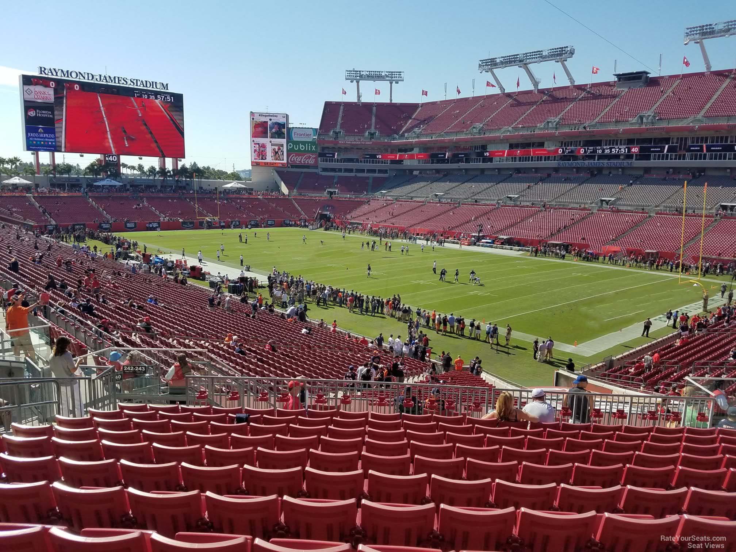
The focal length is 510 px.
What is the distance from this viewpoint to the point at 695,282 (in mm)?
37375

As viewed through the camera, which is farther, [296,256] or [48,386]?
[296,256]

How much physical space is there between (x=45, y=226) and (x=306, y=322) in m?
48.2

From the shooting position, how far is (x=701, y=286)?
1438 inches

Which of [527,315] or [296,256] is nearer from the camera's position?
[527,315]

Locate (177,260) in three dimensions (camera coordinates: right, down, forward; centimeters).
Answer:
(-1444, -115, 3897)

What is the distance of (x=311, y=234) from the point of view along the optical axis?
6856 cm

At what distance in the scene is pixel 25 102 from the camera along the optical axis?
63188mm

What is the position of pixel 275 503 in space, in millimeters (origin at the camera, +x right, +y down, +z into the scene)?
(-764, 1886, 4266)

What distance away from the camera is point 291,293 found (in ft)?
105

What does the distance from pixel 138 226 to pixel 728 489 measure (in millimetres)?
72166

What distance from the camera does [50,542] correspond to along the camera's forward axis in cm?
340

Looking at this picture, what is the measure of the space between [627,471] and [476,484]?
216 centimetres

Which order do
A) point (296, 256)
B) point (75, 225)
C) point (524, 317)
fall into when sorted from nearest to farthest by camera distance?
point (524, 317), point (296, 256), point (75, 225)

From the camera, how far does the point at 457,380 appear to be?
16.0 m

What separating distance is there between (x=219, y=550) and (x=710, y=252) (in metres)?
53.1

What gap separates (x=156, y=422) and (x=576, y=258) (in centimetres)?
4988

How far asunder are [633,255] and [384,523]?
2018 inches

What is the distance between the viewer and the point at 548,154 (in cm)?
7425

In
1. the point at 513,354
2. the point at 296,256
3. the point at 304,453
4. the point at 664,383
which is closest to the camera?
the point at 304,453

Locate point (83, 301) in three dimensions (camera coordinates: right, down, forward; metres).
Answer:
(-11.25, 1.00, 20.39)

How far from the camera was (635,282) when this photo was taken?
38.3m

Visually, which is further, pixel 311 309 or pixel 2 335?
pixel 311 309
